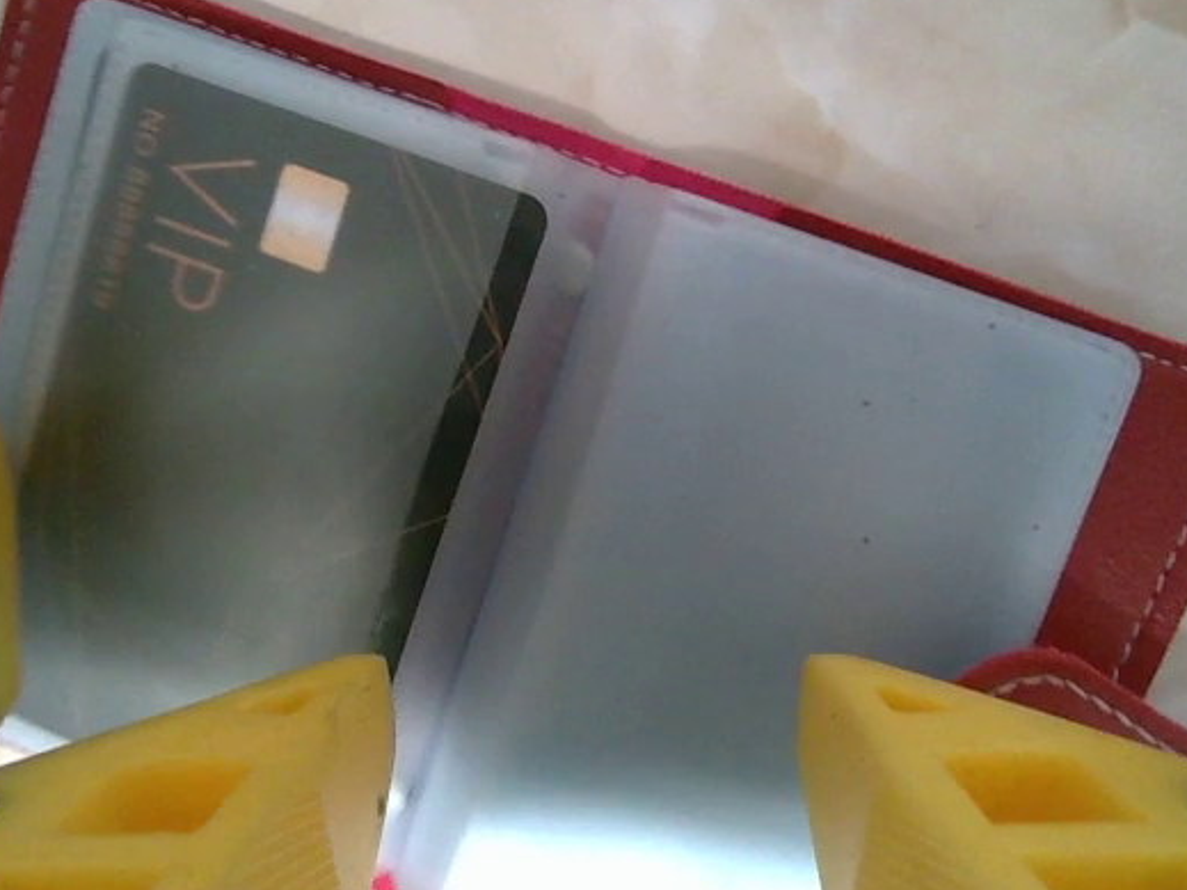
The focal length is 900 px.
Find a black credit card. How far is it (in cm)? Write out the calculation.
Location: (298, 293)
Edge pixels: (48, 378), (446, 513)
Span in the image = sqrt((446 - 48)^2 + (513 - 378)^2) = 420 px
Actual span ≈ 5.3 cm
Distance = focal length * actual span / span in the image = 900 * 5.3 / 420 = 11.4 cm
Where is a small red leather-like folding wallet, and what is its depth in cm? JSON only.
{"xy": [364, 355], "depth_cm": 10.6}
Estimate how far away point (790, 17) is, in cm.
10.7
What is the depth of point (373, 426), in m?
0.106
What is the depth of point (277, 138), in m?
0.105
